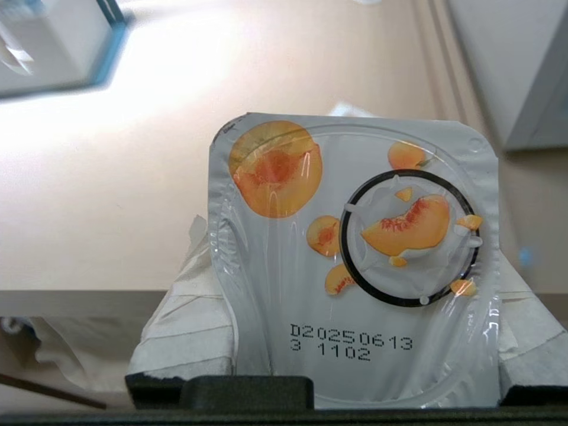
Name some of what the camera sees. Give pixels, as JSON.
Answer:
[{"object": "cup", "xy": [353, 236]}]

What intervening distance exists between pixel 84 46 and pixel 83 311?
14.25 inches

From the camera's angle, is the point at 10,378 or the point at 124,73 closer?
the point at 124,73

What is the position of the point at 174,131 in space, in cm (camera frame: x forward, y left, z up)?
(48.4, 13.3, 10.0)

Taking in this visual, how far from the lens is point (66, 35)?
50.3 centimetres

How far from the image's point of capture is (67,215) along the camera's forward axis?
1.398ft

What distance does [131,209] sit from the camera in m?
0.417

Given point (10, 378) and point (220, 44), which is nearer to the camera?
point (220, 44)

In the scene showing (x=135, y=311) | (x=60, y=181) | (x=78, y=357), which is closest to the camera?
(x=135, y=311)

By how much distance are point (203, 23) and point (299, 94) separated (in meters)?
0.265

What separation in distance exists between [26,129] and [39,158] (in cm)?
7.6

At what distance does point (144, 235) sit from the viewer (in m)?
0.392

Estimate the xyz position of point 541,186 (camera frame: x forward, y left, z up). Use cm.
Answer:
(35.0, -24.4, 2.6)

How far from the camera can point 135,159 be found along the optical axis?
464 millimetres

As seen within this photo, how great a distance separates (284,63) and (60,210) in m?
0.334

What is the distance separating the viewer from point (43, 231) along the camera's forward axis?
1.373 feet

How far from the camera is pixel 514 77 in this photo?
0.323 metres

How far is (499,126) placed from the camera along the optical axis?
361 mm
